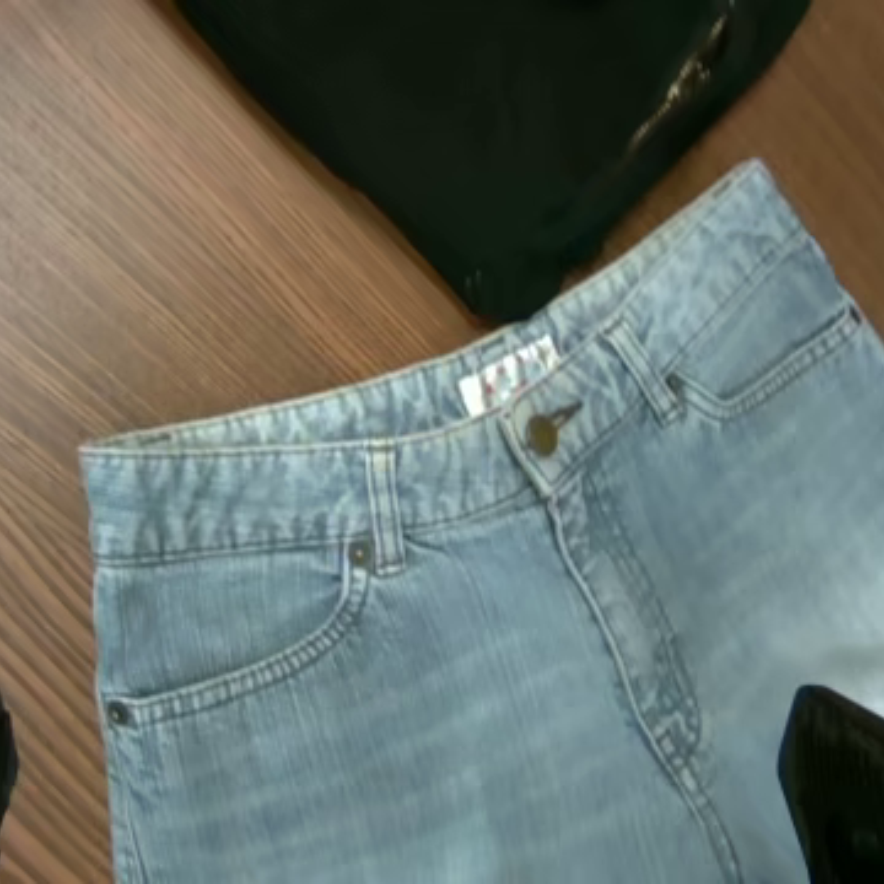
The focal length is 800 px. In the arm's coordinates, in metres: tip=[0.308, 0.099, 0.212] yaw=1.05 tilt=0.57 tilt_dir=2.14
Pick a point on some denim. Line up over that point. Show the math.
Denim: at (465, 639)
Going straight down, the gripper lands at: (236, 553)
Offset right in the image: about 0.097 m
Offset up in the image: about -0.039 m
Image right, in the arm's axes = (cos(yaw), sin(yaw)) = (cos(1.05), sin(1.05)) = (0.498, 0.867)
Image up, in the arm's axes = (-sin(yaw), cos(yaw)) = (-0.867, 0.498)
Move = offset right * image right + offset up * image up = 0.097 * (0.498, 0.867) + (-0.039) * (-0.867, 0.498) = (0.082, 0.065) m
New position = tip + move = (0.308, 0.099) + (0.082, 0.065) = (0.390, 0.164) m
Distance to move = sqrt(0.082^2 + 0.065^2) = 0.105 m
Lined up already (within 0.02 m)? 0.105 >= 0.02, so no
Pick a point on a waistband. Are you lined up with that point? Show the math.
Waistband: at (362, 462)
Going straight down, the gripper lands at: (236, 553)
Offset right in the image: about 0.049 m
Offset up in the image: about 0.035 m
Image right, in the arm's axes = (cos(yaw), sin(yaw)) = (cos(1.05), sin(1.05)) = (0.498, 0.867)
Image up, in the arm's axes = (-sin(yaw), cos(yaw)) = (-0.867, 0.498)
Move = offset right * image right + offset up * image up = 0.049 * (0.498, 0.867) + 0.035 * (-0.867, 0.498) = (-0.006, 0.060) m
New position = tip + move = (0.308, 0.099) + (-0.006, 0.060) = (0.302, 0.159) m
Distance to move = sqrt((-0.006)^2 + 0.060^2) = 0.060 m
Lined up (within 0.02 m)? 0.060 >= 0.02, so no
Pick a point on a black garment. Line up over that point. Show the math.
Black garment: at (504, 111)
Going straight down, the gripper lands at: (236, 553)
Offset right in the image: about 0.096 m
Offset up in the image: about 0.172 m
Image right, in the arm's axes = (cos(yaw), sin(yaw)) = (cos(1.05), sin(1.05)) = (0.498, 0.867)
Image up, in the arm's axes = (-sin(yaw), cos(yaw)) = (-0.867, 0.498)
Move = offset right * image right + offset up * image up = 0.096 * (0.498, 0.867) + 0.172 * (-0.867, 0.498) = (-0.101, 0.169) m
New position = tip + move = (0.308, 0.099) + (-0.101, 0.169) = (0.207, 0.268) m
Distance to move = sqrt((-0.101)^2 + 0.169^2) = 0.197 m
Lined up already (within 0.02 m)? 0.197 >= 0.02, so no
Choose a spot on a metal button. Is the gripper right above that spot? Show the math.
Metal button: at (541, 433)
Going straight down, the gripper lands at: (236, 553)
Offset right in the image: about 0.131 m
Offset up in the image: about 0.050 m
Image right, in the arm's axes = (cos(yaw), sin(yaw)) = (cos(1.05), sin(1.05)) = (0.498, 0.867)
Image up, in the arm's axes = (-sin(yaw), cos(yaw)) = (-0.867, 0.498)
Move = offset right * image right + offset up * image up = 0.131 * (0.498, 0.867) + 0.050 * (-0.867, 0.498) = (0.022, 0.138) m
New position = tip + move = (0.308, 0.099) + (0.022, 0.138) = (0.330, 0.237) m
Distance to move = sqrt(0.022^2 + 0.138^2) = 0.140 m
Lined up (within 0.02 m)? 0.140 >= 0.02, so no
